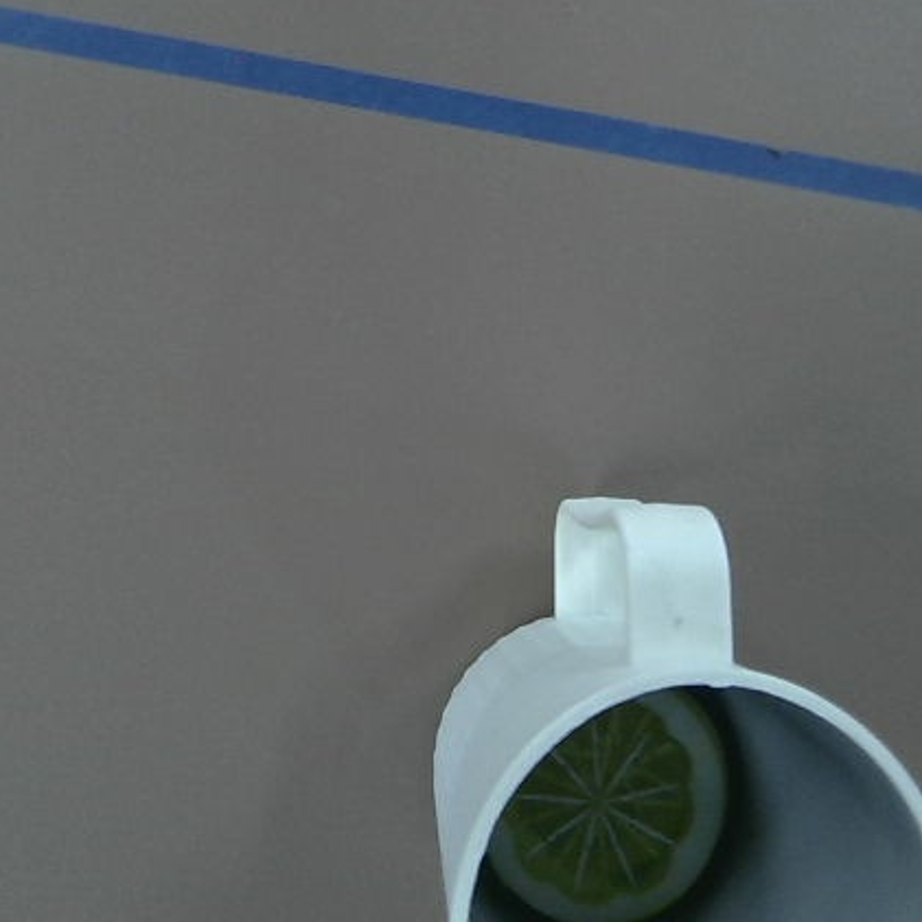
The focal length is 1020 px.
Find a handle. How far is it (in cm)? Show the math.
Location: (644, 566)
Endpoints: (643, 504), (643, 669)
Size in the image = 669 − 504 = 165 px
Actual size ≈ 2.9 cm
Depth = focal length × actual size / size in the image = 1020 × 2.9 / 165 = 17.9 cm
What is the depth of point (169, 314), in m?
0.264
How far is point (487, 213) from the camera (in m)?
0.268
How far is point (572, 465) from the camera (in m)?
0.262
